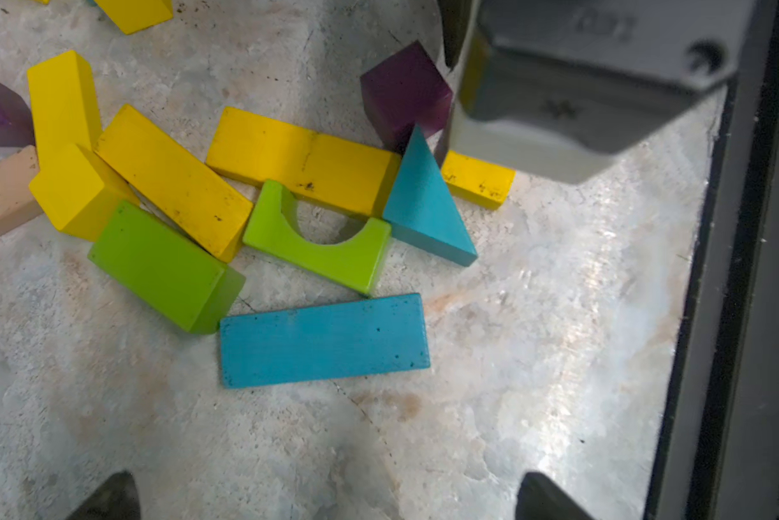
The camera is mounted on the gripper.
Can you tell me the distance from the gripper's fingers to the yellow building blocks at (x=171, y=178), in cm? -> 15.6
If I want the fingers aimed exactly at the lime arch at (x=315, y=258), how do I shift them without going forward, in cm? -> left: 0.4 / up: 0.3
How far across, left or right, is the blue bar at (x=321, y=341) from the jaws, in cm? -> left: 0.2
Quick check: fingertips to the blue bar at (x=321, y=341), along the approach axis, how far, in cm? -> 8.5
